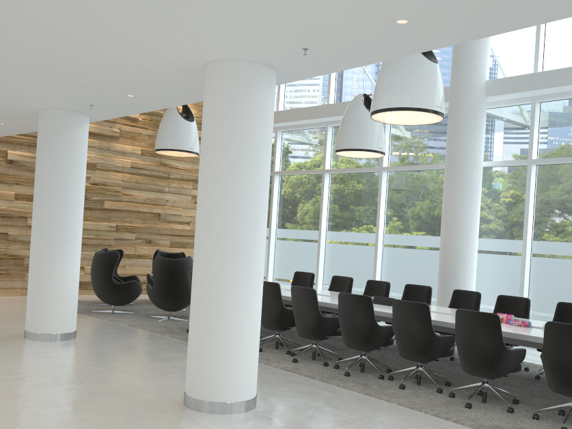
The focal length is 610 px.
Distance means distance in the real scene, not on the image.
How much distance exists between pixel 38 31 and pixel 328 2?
2448 millimetres

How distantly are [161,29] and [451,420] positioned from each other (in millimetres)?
4165

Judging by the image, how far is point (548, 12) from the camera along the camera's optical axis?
3910 mm

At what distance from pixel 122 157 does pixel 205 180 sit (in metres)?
9.46

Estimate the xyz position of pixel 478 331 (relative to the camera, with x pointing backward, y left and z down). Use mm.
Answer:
(-5940, -1891, 1155)

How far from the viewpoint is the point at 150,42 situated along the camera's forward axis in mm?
5009

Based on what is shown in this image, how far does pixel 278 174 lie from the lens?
14.9 meters

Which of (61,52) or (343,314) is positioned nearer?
(61,52)

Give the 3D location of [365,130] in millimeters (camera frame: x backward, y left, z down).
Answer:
(-10095, -1310, -1381)

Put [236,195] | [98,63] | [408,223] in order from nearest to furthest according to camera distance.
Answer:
[236,195]
[98,63]
[408,223]

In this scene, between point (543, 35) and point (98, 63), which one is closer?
point (98, 63)

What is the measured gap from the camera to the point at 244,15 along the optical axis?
4284 millimetres

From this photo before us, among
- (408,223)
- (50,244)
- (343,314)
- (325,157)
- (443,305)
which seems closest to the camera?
(343,314)

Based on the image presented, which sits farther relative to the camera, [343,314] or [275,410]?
[343,314]

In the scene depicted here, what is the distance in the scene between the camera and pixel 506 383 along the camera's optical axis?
7122 mm

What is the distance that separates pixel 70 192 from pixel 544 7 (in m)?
6.30

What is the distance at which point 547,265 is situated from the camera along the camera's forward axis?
10.3 metres

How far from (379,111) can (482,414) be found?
11.4 feet

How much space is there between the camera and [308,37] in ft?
15.3

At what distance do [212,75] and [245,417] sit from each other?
3015 millimetres

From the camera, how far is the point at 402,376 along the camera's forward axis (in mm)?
7177

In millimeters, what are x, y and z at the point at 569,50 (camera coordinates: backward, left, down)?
(-10374, -4782, -2755)

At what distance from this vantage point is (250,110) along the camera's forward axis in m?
5.35
